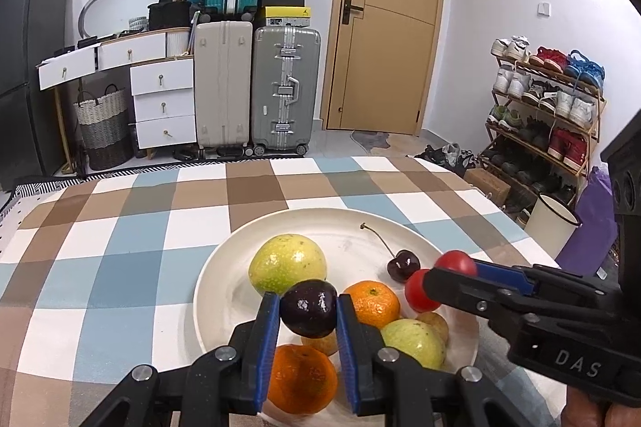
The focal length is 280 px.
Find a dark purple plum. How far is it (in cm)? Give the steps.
Location: (308, 314)
Edges: (307, 337), (308, 280)
Size in pixels = sqrt((308 - 307)^2 + (337 - 280)^2) = 57 px
Actual size ≈ 2.6 cm
Depth = focal length * actual size / size in pixels = 280 * 2.6 / 57 = 12.8 cm
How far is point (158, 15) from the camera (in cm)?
116.9
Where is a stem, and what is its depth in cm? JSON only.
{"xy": [383, 240], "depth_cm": 31.1}
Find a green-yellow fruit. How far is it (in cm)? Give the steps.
Location: (287, 262)
Edges: (248, 276), (321, 250)
Size in pixels = sqrt((321 - 248)^2 + (276 - 250)^2) = 77 px
Actual size ≈ 6.2 cm
Depth = focal length * actual size / size in pixels = 280 * 6.2 / 77 = 22.5 cm
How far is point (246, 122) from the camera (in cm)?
168.2
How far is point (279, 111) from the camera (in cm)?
165.9
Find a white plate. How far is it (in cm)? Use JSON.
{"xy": [224, 271], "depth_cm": 24.9}
